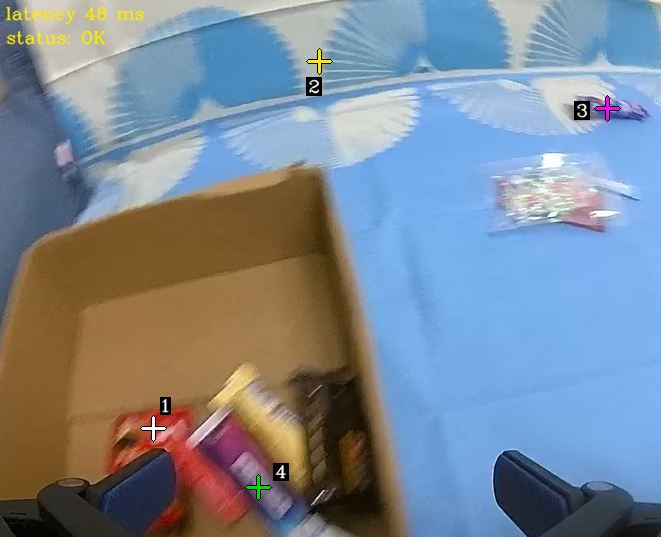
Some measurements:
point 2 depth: 64.3 cm
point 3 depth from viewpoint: 58.5 cm
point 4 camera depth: 32.6 cm
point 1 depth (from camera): 37.6 cm
